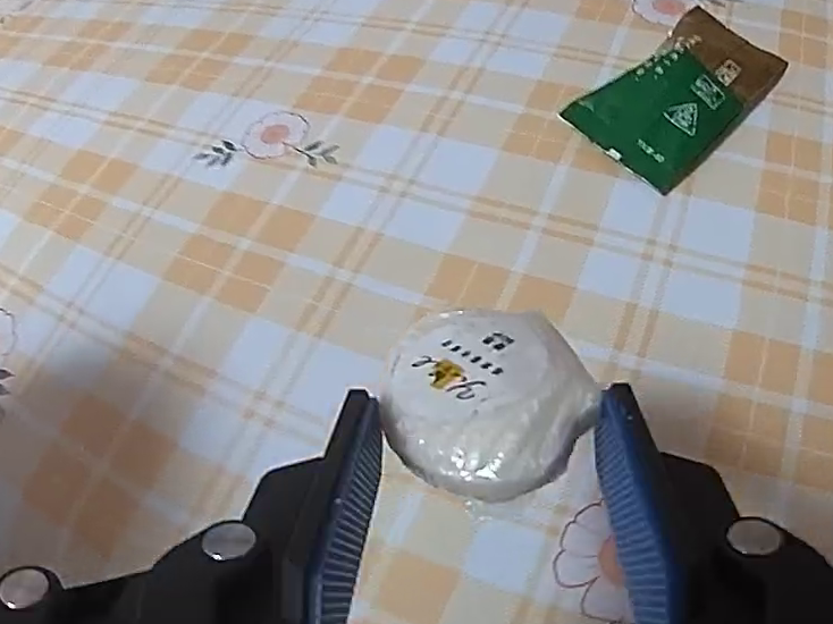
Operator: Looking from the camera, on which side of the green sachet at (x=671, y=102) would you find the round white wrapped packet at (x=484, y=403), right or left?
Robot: left
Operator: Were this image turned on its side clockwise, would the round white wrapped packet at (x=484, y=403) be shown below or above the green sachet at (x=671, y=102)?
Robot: above
